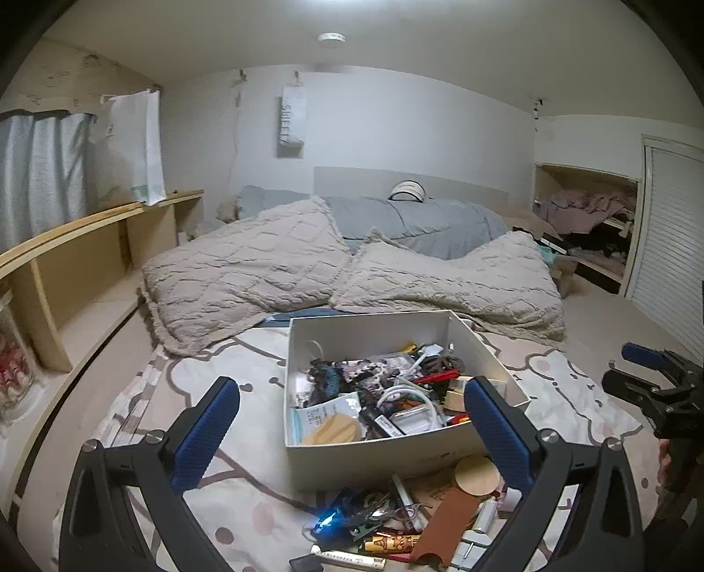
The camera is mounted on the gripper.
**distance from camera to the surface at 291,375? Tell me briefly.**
About 39.1 centimeters from the camera.

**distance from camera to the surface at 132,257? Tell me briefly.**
About 85.7 centimeters from the camera.

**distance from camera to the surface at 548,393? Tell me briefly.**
About 41.2 centimeters from the camera.

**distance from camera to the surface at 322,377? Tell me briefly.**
About 36.3 centimeters from the camera.

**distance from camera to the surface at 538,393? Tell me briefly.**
About 41.9 centimeters from the camera.

